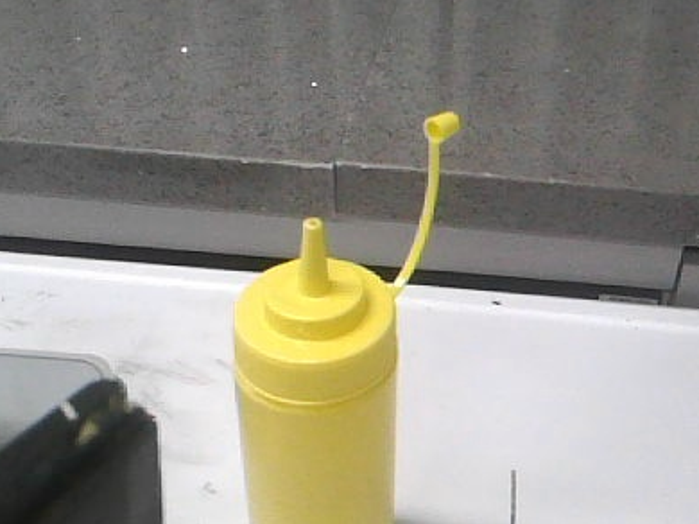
Q: The bottle at (x=314, y=318) sits on which side of the fingers, left or right?
A. right B. left
A: B.
